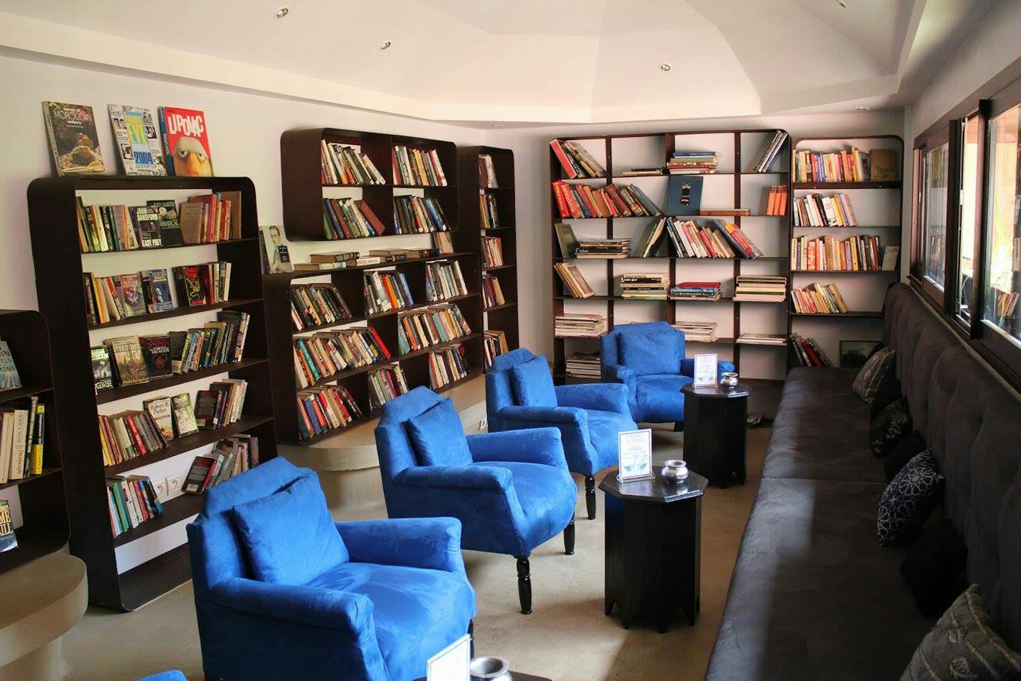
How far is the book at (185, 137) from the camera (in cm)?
426.2
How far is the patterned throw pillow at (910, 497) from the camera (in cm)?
304.3
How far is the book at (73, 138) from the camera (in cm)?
371.3
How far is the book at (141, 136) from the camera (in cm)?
399.8
